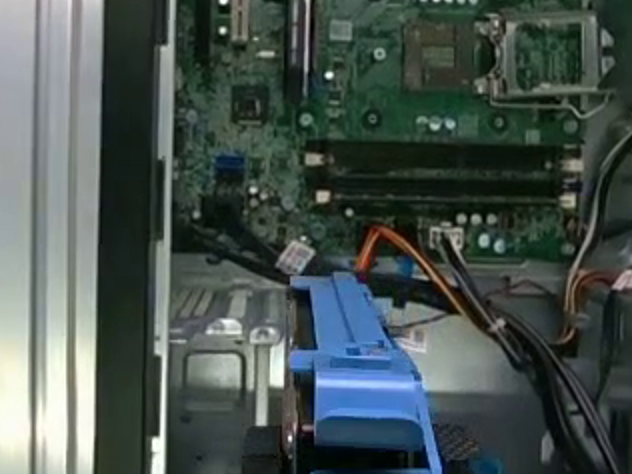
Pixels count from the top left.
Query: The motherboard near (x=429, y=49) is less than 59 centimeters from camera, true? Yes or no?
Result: Yes
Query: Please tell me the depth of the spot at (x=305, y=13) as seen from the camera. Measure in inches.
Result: That's 17.0 inches.
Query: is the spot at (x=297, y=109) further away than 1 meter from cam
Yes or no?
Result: No
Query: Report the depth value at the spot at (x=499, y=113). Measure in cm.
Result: Estimated at 46.8 centimeters.
